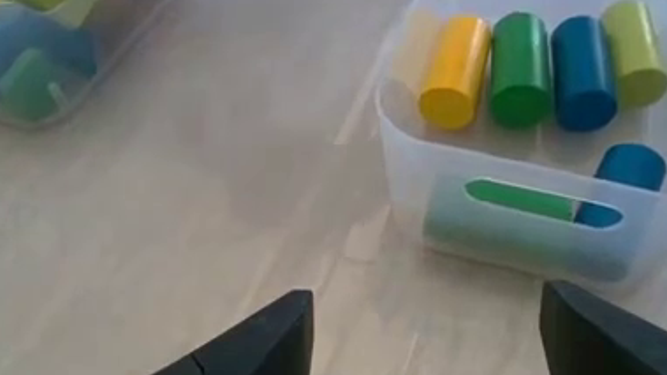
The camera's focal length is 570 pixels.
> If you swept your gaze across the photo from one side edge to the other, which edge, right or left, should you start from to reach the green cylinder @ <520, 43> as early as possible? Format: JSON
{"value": "right"}
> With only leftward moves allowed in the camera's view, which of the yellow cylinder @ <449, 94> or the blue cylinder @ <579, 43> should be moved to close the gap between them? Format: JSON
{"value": "the blue cylinder"}
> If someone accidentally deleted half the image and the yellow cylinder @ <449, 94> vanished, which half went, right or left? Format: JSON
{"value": "right"}
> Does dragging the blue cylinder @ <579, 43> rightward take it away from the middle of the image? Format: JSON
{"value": "yes"}
